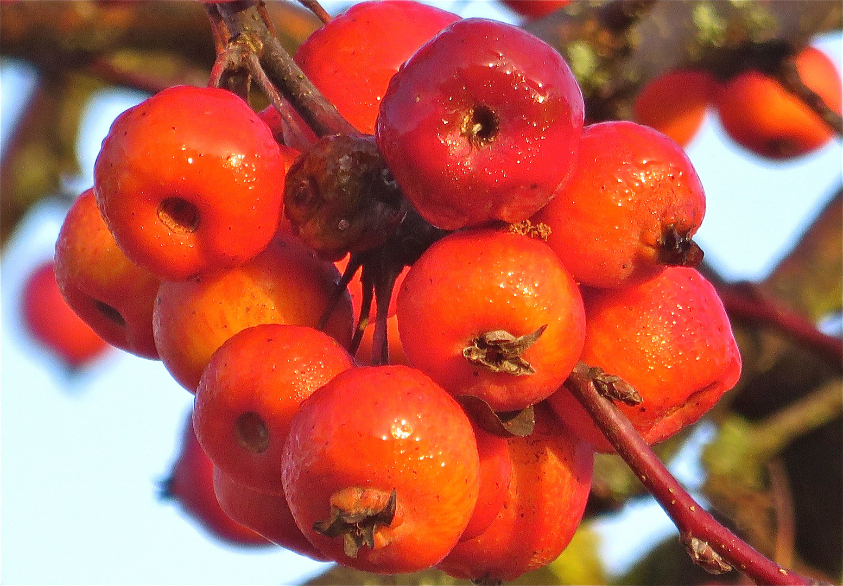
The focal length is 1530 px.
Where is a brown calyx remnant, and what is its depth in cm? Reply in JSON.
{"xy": [358, 517], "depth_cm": 17.1}
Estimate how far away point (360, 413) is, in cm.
17.3
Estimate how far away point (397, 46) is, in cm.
21.7
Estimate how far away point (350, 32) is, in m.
0.218
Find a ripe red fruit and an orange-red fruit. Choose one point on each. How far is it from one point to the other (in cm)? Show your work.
Ripe red fruit: pixel (481, 125), depth ≈ 18.1 cm
Orange-red fruit: pixel (382, 461), depth ≈ 17.3 cm
Offset across the image ≈ 4.0 cm
Depth offset = 18.1 - 17.3 = 0.8 cm
Distance = √(offset across the image² + depth offset²) = √(4.0² + 0.8²) = 4.1 cm
